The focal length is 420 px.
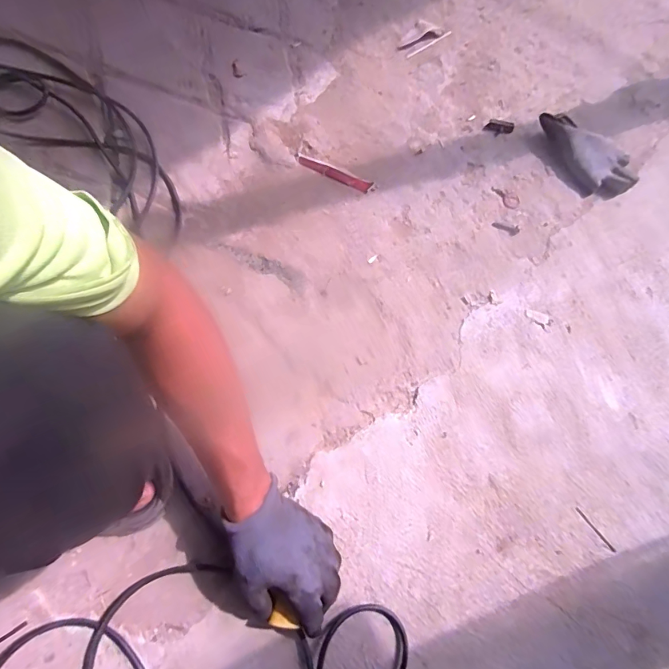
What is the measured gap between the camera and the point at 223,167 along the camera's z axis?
0.674m

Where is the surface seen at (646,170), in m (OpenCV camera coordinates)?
(0.532, -0.279, 0.715)

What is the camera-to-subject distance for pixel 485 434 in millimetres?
580

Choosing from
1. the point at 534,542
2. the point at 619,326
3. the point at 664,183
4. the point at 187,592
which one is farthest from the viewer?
the point at 664,183

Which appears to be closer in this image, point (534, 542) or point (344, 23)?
point (534, 542)

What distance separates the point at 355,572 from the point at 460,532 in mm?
144

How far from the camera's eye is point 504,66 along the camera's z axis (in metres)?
0.775

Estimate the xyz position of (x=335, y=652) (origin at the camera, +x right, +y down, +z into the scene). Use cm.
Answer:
(0.2, 36.7, 48.4)

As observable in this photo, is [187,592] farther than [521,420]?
No

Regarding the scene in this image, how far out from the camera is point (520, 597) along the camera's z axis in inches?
21.04

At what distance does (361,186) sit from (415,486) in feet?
1.509

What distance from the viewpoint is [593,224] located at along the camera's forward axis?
2.216ft

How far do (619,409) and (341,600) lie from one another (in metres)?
0.475

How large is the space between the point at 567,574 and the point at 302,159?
71.0 centimetres

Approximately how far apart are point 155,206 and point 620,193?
750 millimetres

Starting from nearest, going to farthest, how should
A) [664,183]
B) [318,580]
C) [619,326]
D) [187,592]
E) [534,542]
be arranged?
[318,580]
[187,592]
[534,542]
[619,326]
[664,183]

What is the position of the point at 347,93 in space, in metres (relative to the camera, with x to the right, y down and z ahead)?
(0.023, -0.419, 0.731)

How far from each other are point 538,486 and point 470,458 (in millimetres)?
103

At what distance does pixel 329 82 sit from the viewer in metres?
0.736

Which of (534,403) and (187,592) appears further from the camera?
(534,403)

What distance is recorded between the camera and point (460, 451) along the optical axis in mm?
568

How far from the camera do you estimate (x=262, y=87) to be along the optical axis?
0.712 m

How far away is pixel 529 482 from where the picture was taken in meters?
0.571
